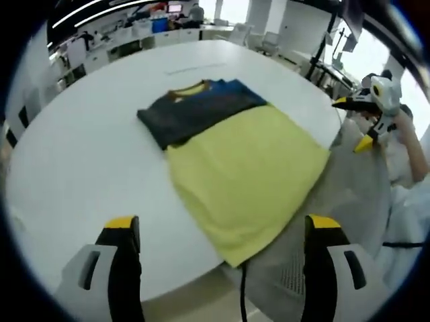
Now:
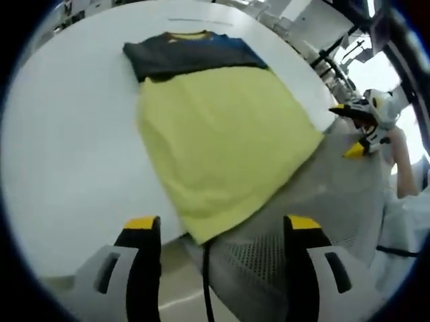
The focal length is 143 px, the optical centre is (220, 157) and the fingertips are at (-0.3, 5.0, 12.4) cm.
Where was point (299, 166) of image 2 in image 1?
[312, 187]
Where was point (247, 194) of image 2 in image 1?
[269, 222]
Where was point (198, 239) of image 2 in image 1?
[233, 263]
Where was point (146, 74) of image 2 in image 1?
[167, 143]
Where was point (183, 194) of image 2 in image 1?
[218, 233]
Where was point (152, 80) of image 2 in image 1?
[173, 146]
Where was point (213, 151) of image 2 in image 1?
[235, 197]
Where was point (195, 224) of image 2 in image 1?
[230, 253]
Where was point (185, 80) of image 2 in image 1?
[200, 139]
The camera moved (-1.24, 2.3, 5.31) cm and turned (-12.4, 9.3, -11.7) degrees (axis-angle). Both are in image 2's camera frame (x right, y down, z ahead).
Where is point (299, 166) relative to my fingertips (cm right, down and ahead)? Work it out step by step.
In image 1: (312, 187)
Lens distortion: too large to triangulate
Estimated depth ≈ 24.0 cm
Right of the camera ≈ 14.9 cm
Down from the camera ≈ 1.7 cm
From the fingertips = (right, down, depth) - fingertips = (14.9, 1.7, 24.0) - (-0.3, 5.0, 12.4) = (15.2, -3.3, 11.6) cm
Is that point where the fingertips would close? no
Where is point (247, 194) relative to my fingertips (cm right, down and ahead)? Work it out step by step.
In image 1: (269, 222)
Lens distortion: too large to triangulate
Estimated depth ≈ 18.2 cm
Right of the camera ≈ 3.6 cm
Down from the camera ≈ 4.8 cm
From the fingertips = (right, down, depth) - fingertips = (3.6, 4.8, 18.2) - (-0.3, 5.0, 12.4) = (3.9, -0.2, 5.8) cm
Is that point where the fingertips would close? no
